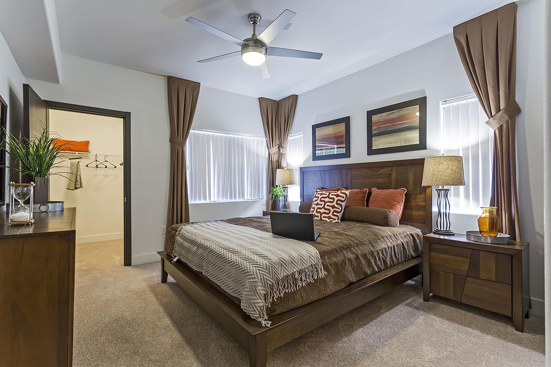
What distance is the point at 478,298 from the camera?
2.27 m

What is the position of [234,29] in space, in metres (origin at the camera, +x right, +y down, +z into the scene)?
(-0.44, -1.64, 2.83)

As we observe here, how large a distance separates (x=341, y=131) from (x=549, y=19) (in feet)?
12.9

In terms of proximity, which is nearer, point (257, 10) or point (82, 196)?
point (257, 10)

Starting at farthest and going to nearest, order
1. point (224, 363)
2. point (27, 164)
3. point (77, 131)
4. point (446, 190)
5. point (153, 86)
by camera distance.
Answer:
1. point (77, 131)
2. point (153, 86)
3. point (446, 190)
4. point (27, 164)
5. point (224, 363)

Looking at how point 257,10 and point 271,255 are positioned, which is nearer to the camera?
point 271,255

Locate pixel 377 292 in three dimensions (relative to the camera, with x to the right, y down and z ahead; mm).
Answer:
(879, 942, 2299)

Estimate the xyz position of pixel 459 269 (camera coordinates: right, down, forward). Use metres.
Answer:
(1.65, 0.77, 2.38)

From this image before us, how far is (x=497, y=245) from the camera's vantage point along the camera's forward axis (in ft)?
7.20

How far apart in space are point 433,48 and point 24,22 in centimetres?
391

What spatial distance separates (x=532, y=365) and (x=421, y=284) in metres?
1.36

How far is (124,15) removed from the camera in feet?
8.43

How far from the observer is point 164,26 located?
2.74m

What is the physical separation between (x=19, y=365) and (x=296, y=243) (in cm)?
161

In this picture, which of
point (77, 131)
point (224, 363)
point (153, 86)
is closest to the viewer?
point (224, 363)

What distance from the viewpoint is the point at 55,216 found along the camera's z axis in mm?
1967

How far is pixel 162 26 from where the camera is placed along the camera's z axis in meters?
2.74

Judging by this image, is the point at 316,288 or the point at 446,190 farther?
the point at 446,190

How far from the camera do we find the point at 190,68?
3.75 m

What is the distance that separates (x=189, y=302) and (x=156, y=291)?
0.53 m

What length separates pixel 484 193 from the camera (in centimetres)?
268

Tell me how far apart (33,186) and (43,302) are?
2.65 ft

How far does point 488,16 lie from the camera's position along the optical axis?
2551 mm
